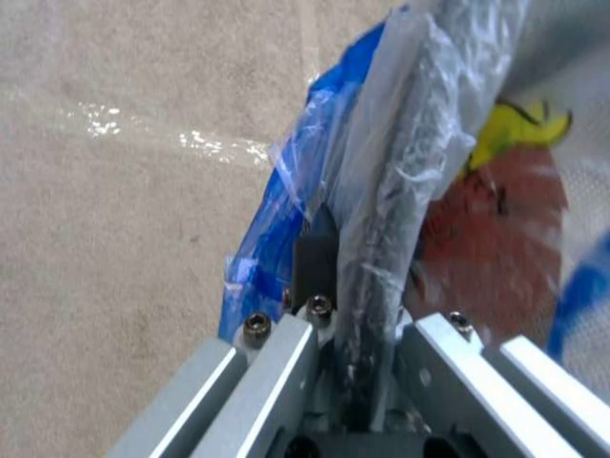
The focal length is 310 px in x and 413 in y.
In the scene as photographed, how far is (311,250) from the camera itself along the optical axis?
0.118m

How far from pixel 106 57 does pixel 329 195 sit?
52.0cm

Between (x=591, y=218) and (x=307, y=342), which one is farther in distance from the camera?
(x=591, y=218)

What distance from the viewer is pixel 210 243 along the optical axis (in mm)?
488

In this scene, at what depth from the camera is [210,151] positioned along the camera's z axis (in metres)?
0.527

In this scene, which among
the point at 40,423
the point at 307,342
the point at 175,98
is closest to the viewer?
the point at 307,342

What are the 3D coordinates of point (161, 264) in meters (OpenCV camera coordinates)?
(-0.209, 0.040, 0.448)

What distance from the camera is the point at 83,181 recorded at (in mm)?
430

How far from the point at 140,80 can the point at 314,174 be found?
19.13 inches

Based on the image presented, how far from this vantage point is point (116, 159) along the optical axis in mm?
457

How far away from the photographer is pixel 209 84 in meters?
0.558

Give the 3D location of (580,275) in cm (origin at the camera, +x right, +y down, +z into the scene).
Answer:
(14.8, 1.9, 16.5)

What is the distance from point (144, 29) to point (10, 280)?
0.352 metres

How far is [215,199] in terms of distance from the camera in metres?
0.510

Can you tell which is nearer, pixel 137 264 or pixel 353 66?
pixel 353 66

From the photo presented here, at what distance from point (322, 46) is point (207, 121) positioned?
0.327 meters

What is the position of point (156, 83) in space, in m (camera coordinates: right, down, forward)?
(-0.248, -0.181, 0.515)

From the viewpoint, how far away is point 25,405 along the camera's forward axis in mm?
348

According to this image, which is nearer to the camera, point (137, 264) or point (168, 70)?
point (137, 264)

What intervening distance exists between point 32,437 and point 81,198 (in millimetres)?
221

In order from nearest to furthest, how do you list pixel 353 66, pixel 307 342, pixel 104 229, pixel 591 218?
pixel 307 342, pixel 353 66, pixel 591 218, pixel 104 229

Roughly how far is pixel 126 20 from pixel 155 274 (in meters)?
0.333

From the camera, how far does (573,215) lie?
0.547 ft
